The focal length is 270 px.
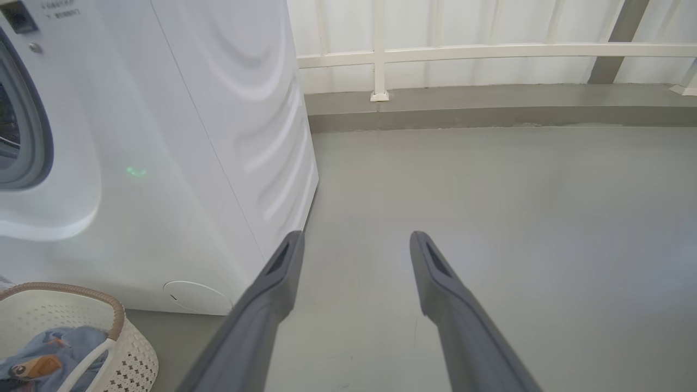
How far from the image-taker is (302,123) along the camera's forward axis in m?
0.602

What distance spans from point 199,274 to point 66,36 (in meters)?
0.293

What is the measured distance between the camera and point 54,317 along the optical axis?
43.4cm

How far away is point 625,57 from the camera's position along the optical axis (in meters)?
0.950

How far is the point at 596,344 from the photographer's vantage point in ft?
1.256

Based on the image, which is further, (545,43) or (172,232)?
(545,43)

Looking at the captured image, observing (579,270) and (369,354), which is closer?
(369,354)

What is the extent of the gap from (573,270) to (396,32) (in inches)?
34.63

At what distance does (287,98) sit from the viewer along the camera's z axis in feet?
1.661

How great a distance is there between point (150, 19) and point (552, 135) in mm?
1051

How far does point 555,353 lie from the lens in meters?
0.382

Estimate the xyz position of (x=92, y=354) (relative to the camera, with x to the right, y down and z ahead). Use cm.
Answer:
(-28.9, 18.2, 29.3)

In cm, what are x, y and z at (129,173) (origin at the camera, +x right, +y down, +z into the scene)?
(-21.4, -2.1, 26.2)

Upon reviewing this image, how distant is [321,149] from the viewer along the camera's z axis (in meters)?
0.929

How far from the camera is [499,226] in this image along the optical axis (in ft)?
1.918

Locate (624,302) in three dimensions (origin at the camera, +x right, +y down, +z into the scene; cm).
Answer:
(45.7, 17.8, 42.5)

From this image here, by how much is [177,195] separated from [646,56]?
1.423 m

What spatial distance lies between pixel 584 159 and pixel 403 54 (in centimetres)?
63.7

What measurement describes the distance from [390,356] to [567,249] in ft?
1.338

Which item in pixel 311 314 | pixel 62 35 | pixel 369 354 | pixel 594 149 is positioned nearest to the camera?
pixel 62 35

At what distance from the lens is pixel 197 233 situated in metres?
0.312

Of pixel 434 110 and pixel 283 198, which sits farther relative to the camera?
pixel 434 110

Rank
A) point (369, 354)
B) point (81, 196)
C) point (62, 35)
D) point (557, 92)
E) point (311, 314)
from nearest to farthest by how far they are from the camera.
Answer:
point (62, 35)
point (81, 196)
point (369, 354)
point (311, 314)
point (557, 92)
